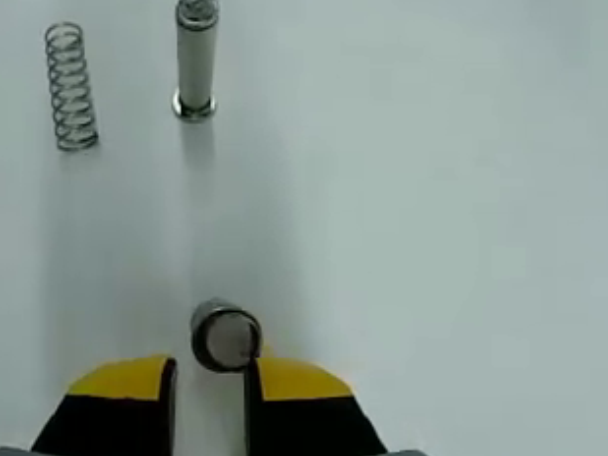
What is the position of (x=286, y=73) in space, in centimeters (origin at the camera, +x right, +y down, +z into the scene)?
(-0.5, -6.1, 15.9)

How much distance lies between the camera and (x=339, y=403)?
0.285 ft

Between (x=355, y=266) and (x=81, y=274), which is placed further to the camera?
(x=355, y=266)

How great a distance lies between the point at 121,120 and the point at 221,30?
5.7 centimetres

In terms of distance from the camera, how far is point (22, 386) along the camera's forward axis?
111 mm

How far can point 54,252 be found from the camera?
123mm

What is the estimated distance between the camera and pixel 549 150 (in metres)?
0.195

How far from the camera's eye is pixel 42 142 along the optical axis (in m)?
0.128

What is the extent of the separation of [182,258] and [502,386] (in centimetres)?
14.7

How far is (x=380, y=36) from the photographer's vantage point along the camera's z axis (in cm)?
17.7

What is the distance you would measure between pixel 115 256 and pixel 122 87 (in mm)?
65

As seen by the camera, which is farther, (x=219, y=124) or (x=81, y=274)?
(x=219, y=124)

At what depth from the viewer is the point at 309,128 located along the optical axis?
15.7 cm

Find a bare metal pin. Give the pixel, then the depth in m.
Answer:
(195, 52), 0.105 m

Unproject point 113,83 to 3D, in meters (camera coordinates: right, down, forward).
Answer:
(-0.071, -0.055, 0.139)

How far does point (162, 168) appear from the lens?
139 mm

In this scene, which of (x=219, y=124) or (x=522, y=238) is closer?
(x=219, y=124)

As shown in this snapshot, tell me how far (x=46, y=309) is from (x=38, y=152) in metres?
0.058
